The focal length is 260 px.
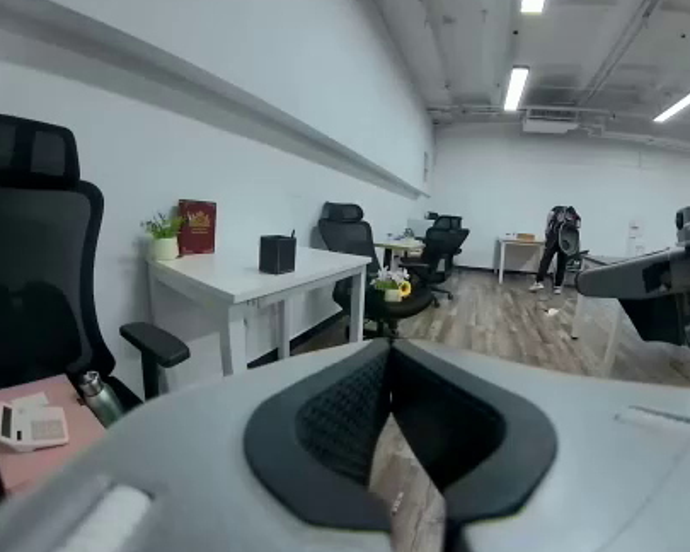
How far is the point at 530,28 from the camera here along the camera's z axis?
1.585m

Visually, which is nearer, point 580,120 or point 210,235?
point 210,235

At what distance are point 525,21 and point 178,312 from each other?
13.292 feet

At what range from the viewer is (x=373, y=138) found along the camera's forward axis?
6.951 ft

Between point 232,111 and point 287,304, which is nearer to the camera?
point 232,111

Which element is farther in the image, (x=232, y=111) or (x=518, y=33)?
(x=518, y=33)

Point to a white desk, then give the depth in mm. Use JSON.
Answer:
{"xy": [253, 283], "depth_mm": 731}

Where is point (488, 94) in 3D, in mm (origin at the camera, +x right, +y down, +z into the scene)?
(2407, -3049, 3211)

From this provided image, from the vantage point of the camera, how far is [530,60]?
2.143 meters

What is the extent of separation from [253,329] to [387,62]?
9.106 feet

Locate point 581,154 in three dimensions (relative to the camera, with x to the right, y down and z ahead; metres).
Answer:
(4.536, -2.144, 3.267)

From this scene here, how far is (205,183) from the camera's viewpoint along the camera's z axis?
3.510 feet

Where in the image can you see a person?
(563, 244)

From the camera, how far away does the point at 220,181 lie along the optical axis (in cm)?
113.6

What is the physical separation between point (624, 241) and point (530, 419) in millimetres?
6140

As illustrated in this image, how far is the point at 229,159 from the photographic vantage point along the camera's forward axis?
3.733 feet

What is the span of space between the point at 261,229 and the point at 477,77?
12.846 feet

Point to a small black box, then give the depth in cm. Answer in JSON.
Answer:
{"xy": [278, 254], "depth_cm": 83.2}

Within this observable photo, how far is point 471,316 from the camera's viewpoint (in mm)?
2514

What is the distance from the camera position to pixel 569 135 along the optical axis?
3.298 metres
